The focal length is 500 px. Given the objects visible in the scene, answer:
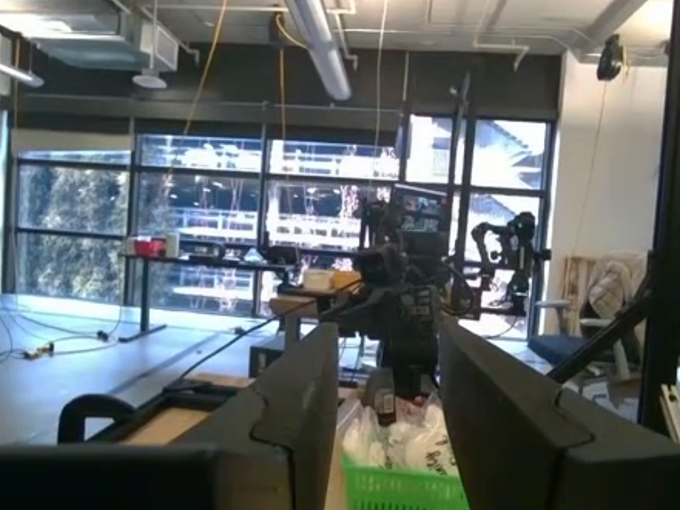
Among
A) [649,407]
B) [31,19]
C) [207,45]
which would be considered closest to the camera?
[649,407]

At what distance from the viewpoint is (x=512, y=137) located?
4468 millimetres

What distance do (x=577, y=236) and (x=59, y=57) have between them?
505.3 centimetres

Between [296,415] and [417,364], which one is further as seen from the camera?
[417,364]

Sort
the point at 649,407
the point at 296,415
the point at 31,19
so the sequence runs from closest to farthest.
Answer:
the point at 296,415, the point at 649,407, the point at 31,19

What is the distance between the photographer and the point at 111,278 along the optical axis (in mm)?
4906

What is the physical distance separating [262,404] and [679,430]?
2.550 feet

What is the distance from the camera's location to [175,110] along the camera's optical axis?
16.051 ft

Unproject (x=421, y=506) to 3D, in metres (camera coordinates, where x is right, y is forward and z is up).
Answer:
(0.083, 0.501, -0.255)

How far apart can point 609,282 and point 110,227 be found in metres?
4.367

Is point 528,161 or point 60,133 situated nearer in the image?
point 528,161

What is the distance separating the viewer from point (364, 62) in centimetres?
470.2

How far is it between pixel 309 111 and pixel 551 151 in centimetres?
224.0

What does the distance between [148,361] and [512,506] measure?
4129mm

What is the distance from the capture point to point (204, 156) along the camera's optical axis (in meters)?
4.841

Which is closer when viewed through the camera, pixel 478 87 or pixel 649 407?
pixel 649 407

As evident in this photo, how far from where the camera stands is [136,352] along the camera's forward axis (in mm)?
4109

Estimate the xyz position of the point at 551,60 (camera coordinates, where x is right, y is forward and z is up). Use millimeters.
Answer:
(1916, 4482, 1760)

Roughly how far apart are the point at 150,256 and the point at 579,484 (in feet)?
15.205

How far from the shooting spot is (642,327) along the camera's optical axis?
28.50 inches

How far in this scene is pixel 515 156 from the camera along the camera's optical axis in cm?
446.0

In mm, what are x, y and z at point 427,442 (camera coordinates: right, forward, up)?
(93, 523, -198)

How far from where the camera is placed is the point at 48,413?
2.816 m
